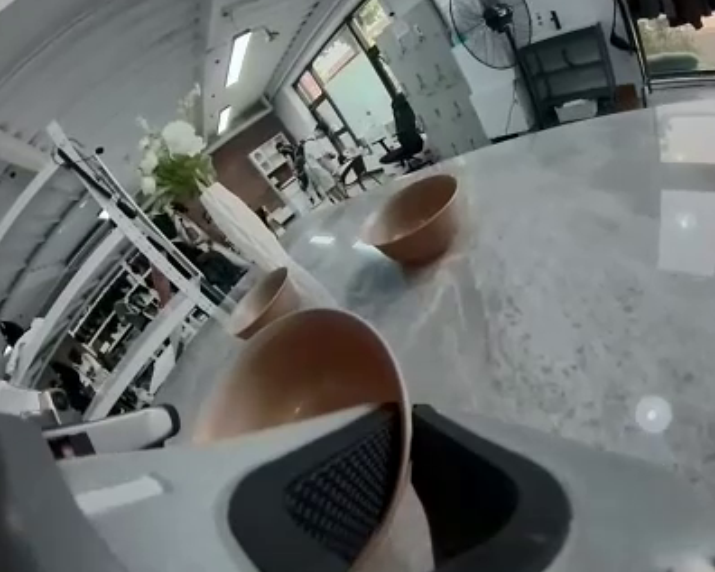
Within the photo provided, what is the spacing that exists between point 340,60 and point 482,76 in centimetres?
307.1

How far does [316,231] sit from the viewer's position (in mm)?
614

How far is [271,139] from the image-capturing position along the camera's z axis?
18.188 ft

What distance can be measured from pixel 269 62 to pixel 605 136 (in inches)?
223.75

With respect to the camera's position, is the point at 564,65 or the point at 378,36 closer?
the point at 564,65

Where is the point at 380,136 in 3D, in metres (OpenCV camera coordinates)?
(0.299, -2.397, 4.028)

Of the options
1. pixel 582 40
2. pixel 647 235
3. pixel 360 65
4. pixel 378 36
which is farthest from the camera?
pixel 360 65

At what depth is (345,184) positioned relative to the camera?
427.6 centimetres

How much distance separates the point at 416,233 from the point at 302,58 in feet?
18.735

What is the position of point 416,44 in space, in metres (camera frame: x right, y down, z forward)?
(0.505, -2.518, 2.213)

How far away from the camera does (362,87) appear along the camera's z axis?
402.2 centimetres

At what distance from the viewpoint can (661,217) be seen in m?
0.122

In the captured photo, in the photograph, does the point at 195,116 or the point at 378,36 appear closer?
the point at 378,36

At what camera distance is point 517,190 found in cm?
26.0

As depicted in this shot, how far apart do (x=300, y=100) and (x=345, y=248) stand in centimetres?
614.8

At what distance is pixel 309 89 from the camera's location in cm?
489.4

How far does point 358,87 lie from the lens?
13.392ft

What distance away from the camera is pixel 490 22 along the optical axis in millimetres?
1300

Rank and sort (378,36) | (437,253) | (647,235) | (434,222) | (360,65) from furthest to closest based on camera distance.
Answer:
(360,65)
(378,36)
(437,253)
(434,222)
(647,235)

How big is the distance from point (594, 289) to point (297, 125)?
646.1cm

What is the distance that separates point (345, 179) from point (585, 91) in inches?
134.03

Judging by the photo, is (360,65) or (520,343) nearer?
(520,343)

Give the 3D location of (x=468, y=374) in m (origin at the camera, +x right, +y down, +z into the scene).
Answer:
(0.069, 0.058, 0.162)
